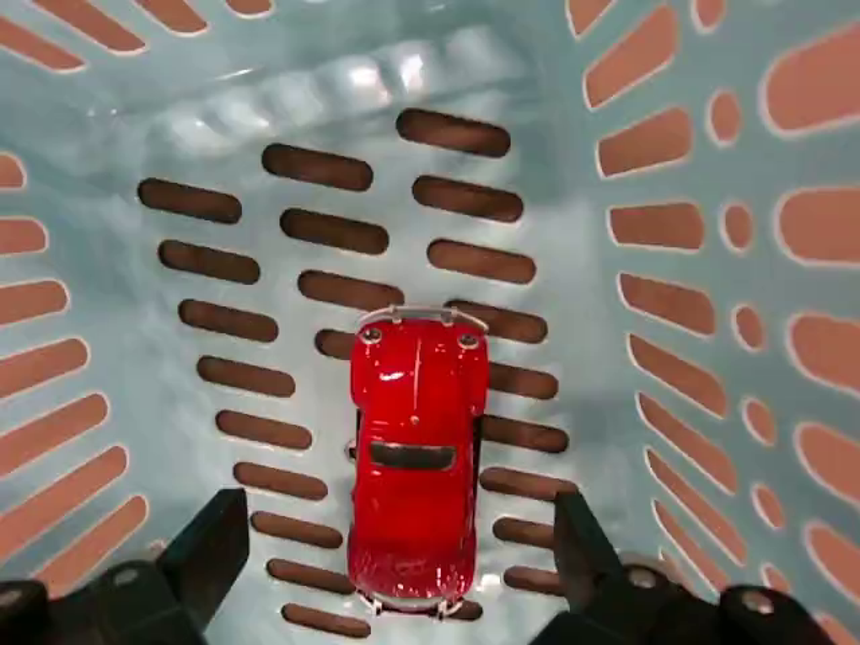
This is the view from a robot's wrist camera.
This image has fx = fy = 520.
1. Does the red toy car at column 418, row 458 lie closer than 1 inch to the tips of the claw?
Yes
